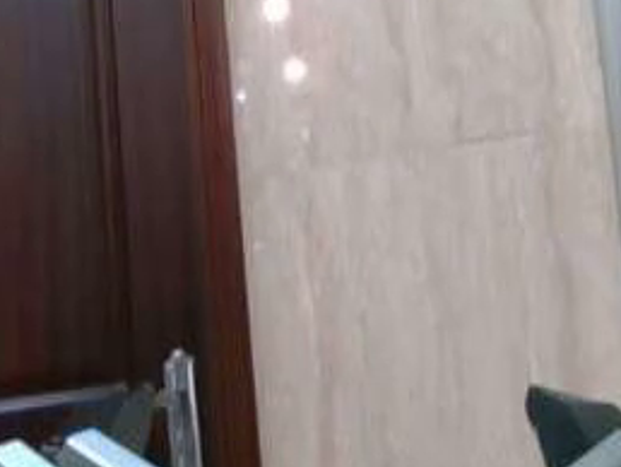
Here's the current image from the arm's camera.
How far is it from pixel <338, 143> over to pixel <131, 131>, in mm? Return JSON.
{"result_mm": 308}
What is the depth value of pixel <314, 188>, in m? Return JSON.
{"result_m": 1.023}
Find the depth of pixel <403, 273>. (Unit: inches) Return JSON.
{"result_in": 39.9}
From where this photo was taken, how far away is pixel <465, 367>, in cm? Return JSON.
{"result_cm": 100.7}
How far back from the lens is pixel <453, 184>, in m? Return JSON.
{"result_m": 1.020}
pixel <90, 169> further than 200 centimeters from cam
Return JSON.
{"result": false}
